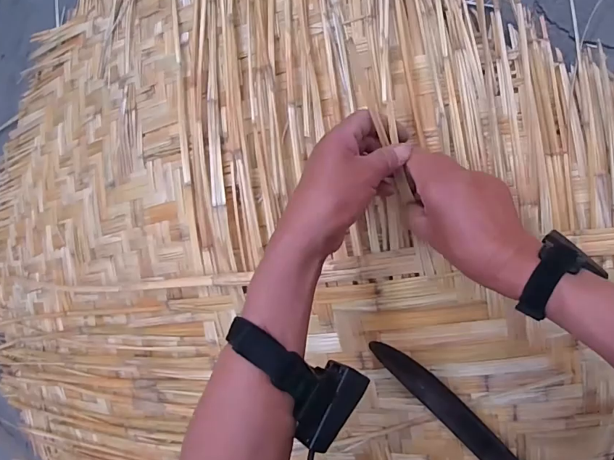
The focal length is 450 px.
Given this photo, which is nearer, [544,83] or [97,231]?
[544,83]

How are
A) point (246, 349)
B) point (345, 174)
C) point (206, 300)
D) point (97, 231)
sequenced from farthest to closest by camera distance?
1. point (97, 231)
2. point (206, 300)
3. point (345, 174)
4. point (246, 349)

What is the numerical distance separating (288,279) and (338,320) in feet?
0.62

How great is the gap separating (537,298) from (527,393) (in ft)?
0.57

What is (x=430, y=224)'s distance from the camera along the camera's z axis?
0.36 metres

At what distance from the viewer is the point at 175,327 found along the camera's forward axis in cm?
57.5

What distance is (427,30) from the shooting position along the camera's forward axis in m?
0.41

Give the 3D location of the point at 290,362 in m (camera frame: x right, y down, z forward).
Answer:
(-0.014, 0.091, 0.301)

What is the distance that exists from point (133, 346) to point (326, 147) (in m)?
0.47

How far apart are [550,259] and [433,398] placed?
0.21 m

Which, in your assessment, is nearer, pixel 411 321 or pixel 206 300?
pixel 411 321

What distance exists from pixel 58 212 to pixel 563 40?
78.3 cm

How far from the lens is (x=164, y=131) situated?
1.900ft

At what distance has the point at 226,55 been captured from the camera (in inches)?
20.25

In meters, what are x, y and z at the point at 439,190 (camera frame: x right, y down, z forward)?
(0.105, -0.032, 0.345)

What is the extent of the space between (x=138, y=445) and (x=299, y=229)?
56.5 cm

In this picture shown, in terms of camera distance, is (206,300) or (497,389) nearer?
(497,389)

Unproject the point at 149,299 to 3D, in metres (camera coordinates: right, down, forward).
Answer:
(-0.232, 0.096, 0.614)

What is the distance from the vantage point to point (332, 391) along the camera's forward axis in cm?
30.8

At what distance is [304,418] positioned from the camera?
297 millimetres

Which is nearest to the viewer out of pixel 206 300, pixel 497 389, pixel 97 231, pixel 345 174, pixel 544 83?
pixel 345 174

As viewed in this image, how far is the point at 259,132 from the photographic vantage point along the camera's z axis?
1.617 feet

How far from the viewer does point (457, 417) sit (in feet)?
1.39
